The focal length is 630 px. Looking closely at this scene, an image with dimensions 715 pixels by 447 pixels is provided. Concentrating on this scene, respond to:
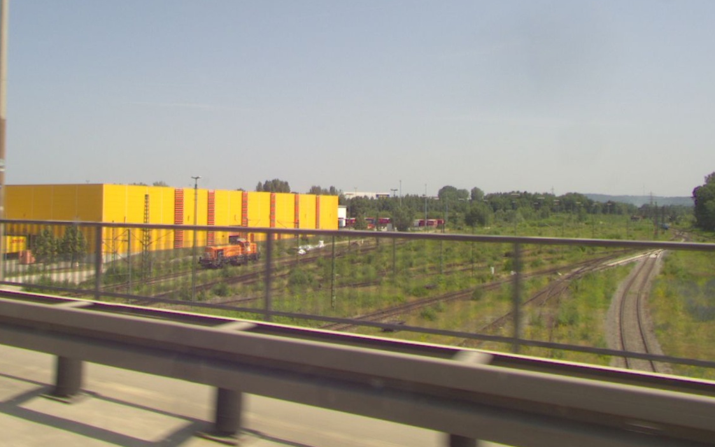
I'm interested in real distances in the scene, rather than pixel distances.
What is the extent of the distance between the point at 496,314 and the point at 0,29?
5963cm

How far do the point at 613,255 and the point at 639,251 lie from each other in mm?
234

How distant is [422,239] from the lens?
19.2ft

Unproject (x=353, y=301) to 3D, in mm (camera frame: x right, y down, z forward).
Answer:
(-599, 7829, 67153)

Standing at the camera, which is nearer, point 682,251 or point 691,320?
point 682,251

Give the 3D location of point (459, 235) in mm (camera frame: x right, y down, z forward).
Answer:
(884, 95, 5781)

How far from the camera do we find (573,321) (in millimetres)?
58699

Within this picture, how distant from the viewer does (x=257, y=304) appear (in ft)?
199

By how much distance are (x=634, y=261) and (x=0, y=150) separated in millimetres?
8186

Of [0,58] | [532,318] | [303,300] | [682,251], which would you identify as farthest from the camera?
[303,300]

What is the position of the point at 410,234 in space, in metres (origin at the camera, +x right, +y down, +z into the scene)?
(0.47, 0.10, 5.93)

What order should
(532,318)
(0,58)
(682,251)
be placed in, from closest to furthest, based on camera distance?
(682,251) < (0,58) < (532,318)

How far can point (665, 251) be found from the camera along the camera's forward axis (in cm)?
513

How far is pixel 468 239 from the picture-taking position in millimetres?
5673

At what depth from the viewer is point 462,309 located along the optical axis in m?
66.3

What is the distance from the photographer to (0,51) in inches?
335

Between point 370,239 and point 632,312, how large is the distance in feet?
230

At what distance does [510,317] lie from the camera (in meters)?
63.8

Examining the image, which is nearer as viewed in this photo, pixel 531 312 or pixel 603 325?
pixel 603 325

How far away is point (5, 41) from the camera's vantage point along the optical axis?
28.0 feet

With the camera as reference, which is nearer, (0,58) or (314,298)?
(0,58)

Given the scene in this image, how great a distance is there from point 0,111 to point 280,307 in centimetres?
5010

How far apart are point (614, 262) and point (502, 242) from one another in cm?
85
